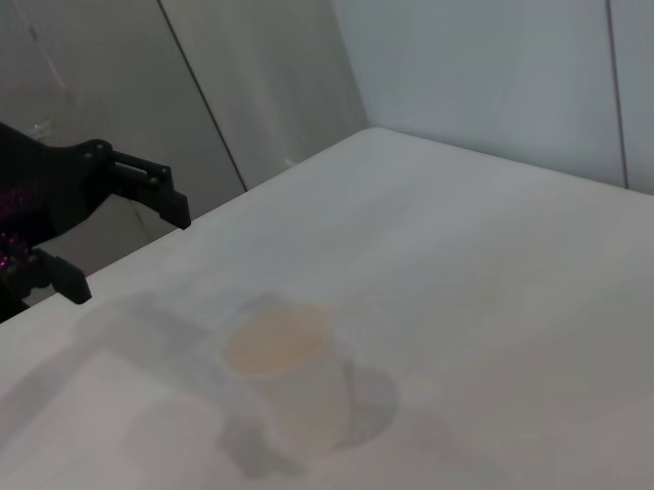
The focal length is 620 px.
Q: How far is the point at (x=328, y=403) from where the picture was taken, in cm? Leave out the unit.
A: 44.1
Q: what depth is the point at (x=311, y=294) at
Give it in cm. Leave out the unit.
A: 56.5
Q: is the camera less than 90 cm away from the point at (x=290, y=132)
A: No
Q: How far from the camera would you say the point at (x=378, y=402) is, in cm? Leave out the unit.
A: 42.8
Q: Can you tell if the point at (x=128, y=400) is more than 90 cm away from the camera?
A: No
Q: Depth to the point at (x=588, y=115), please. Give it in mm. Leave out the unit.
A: 573
